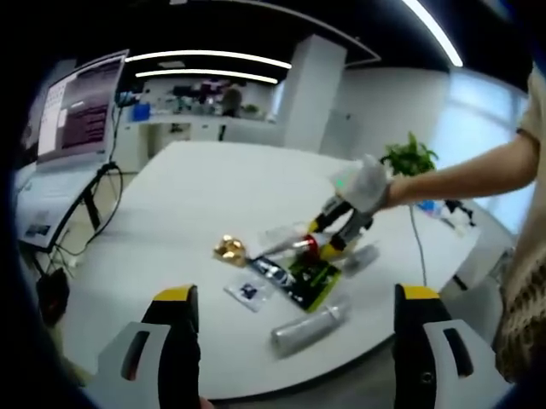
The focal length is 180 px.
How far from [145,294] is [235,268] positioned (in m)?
0.16

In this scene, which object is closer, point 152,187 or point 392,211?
point 152,187

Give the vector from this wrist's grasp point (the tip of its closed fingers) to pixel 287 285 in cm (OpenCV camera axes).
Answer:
(-0.3, 6.9, 14.3)

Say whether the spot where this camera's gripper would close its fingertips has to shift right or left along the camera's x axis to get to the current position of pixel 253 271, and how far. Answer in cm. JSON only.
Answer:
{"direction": "left", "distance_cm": 5.7}

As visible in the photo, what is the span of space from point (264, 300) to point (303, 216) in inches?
10.50

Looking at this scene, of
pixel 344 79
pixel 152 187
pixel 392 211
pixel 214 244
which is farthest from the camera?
pixel 344 79

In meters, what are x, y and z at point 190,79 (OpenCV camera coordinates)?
(-2.802, -3.654, 3.509)

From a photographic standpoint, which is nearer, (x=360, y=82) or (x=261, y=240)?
(x=261, y=240)

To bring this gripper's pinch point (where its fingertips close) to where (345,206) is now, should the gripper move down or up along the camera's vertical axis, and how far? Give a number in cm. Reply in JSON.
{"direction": "up", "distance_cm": 5.6}

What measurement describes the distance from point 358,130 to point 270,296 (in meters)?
3.18

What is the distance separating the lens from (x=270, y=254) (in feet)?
1.05

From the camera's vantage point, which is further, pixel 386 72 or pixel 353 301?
pixel 386 72

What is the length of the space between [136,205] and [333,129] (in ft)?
11.79

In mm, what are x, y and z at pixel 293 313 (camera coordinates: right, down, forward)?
(4, 149, 230)

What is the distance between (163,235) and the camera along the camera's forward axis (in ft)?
0.94

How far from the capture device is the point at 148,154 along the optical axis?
6.705 feet

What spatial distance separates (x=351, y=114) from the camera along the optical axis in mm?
2886

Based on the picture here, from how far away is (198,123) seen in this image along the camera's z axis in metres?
1.87

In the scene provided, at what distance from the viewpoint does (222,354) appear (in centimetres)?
15.3

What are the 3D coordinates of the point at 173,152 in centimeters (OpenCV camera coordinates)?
(-56.7, -28.0, 71.3)

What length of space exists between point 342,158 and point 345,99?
1220mm

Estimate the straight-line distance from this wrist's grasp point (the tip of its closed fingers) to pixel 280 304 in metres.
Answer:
0.14

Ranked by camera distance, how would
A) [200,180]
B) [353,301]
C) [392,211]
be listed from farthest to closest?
[392,211]
[200,180]
[353,301]

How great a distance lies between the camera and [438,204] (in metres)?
0.76

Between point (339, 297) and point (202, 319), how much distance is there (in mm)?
215

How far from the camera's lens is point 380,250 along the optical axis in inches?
16.24

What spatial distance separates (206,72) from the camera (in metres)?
3.60
